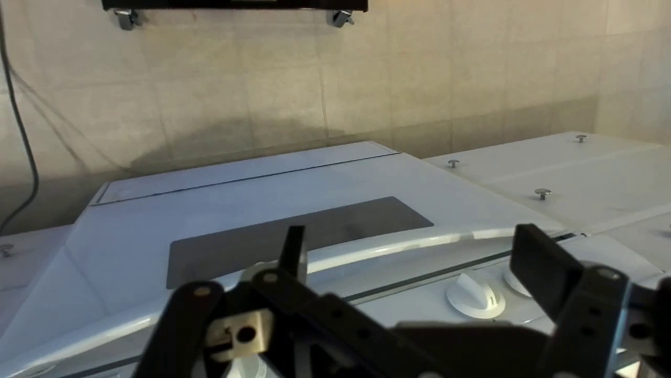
> Need the closer of the white knob at [475, 296] and pixel [406, 211] to the camera.
the white knob at [475, 296]
> Need the closer of the oven door handle at [380, 250] and pixel [97, 93] to the camera.
the oven door handle at [380, 250]
> Need the closer of pixel [197, 194] and pixel [273, 91] to the camera.
pixel [197, 194]
> Need the closer of pixel [437, 103] and pixel [216, 50] to the camera.
pixel [216, 50]
